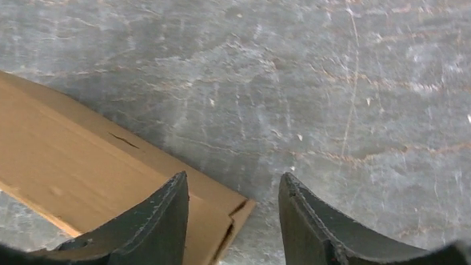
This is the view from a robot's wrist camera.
Operator: Under 200 mm from my fingertips to the box at (41, 146)? Return a boolean.
Robot: true
